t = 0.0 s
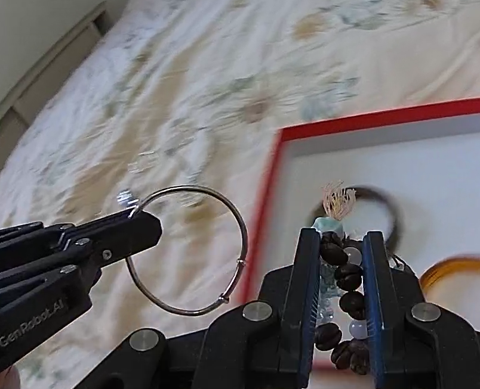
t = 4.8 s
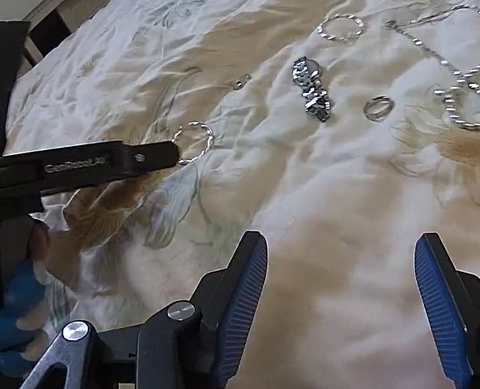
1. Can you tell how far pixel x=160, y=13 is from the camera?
51.2 cm
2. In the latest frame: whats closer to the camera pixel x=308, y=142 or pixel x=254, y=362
pixel x=254, y=362
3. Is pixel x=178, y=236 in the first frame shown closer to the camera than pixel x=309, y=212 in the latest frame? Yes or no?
no
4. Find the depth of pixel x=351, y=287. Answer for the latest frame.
17.0 cm
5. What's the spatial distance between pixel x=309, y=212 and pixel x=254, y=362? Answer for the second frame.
8.8 cm
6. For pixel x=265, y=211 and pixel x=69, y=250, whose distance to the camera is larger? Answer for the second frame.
pixel x=69, y=250
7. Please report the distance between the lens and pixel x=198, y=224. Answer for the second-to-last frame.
38.8 cm
